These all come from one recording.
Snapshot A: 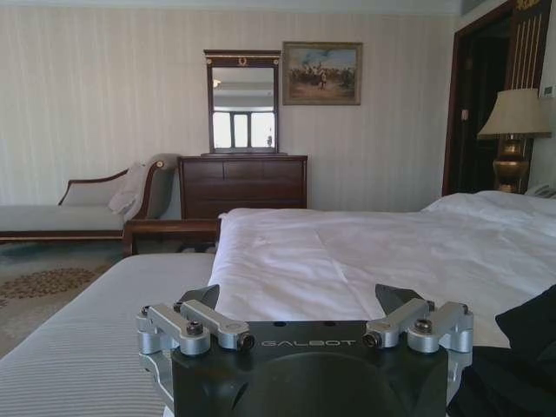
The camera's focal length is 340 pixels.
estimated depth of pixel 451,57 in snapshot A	352 cm
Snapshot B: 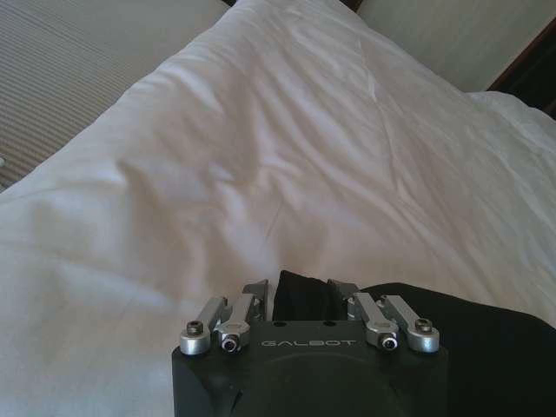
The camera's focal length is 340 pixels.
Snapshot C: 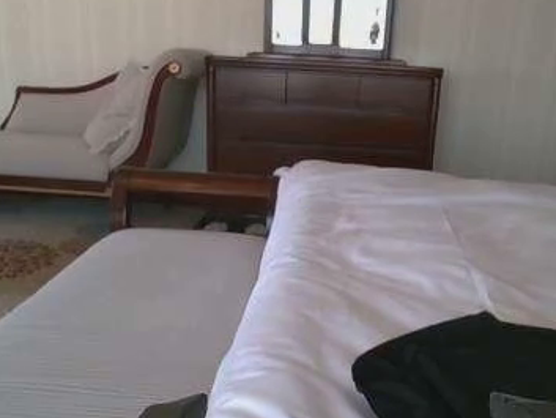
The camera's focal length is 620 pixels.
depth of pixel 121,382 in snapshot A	69 cm
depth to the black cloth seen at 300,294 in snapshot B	21 cm
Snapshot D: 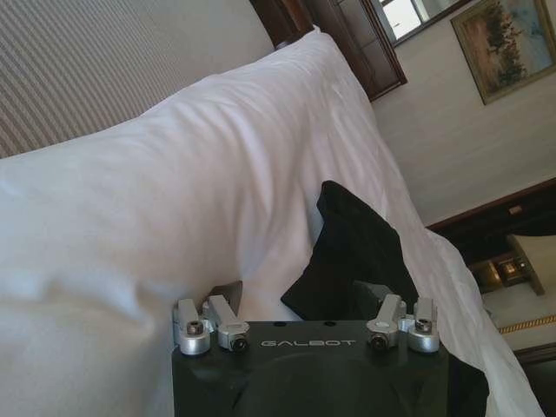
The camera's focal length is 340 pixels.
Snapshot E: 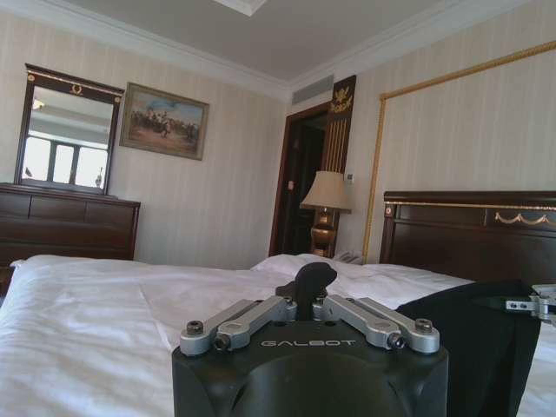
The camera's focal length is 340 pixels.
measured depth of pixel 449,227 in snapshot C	111 cm
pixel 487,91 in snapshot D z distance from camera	300 cm
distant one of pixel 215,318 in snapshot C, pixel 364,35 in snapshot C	pixel 364,35 in snapshot C
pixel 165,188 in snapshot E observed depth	346 cm
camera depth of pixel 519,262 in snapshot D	234 cm
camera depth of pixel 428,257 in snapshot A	93 cm
